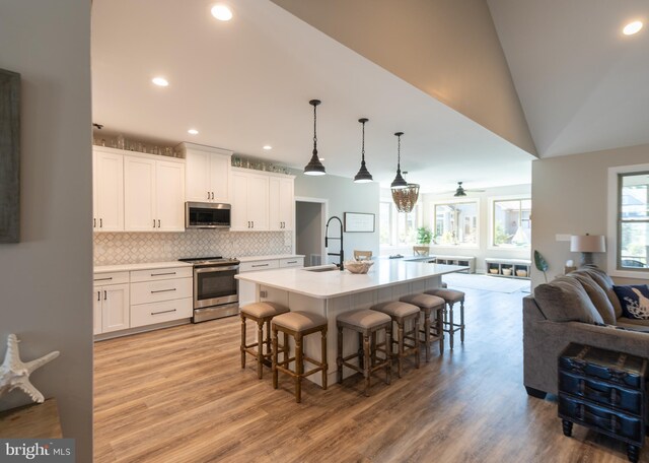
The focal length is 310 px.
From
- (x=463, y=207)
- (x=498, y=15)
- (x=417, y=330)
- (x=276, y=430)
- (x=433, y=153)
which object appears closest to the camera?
(x=276, y=430)

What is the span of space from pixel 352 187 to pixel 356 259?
4192mm

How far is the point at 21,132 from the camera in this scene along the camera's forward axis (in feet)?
3.61

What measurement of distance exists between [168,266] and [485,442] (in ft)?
13.6

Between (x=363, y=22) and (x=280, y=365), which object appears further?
(x=280, y=365)

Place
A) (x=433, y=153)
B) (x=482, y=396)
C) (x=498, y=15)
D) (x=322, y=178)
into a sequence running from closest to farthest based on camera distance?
(x=482, y=396) < (x=498, y=15) < (x=433, y=153) < (x=322, y=178)

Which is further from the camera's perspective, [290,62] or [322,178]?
[322,178]

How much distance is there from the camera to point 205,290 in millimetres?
4754

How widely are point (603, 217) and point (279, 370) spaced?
17.6ft

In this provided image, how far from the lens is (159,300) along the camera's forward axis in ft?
14.3

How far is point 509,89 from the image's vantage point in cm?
442

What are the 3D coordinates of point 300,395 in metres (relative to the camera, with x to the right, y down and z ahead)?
(-0.20, 1.37, 2.62)

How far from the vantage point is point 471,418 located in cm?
236

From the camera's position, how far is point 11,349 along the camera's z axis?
1.03m

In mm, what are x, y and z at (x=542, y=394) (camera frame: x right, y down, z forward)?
(1832, 1371, 2641)

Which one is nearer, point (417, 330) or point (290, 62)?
point (290, 62)

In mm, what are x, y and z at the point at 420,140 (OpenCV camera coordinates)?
(1392, -1318, 4555)

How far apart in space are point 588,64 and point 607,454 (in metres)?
4.24

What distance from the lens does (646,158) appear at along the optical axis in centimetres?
457

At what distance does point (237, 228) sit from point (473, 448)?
4411 millimetres

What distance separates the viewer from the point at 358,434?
2.18m

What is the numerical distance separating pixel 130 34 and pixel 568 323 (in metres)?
3.84

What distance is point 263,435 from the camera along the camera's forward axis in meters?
2.18
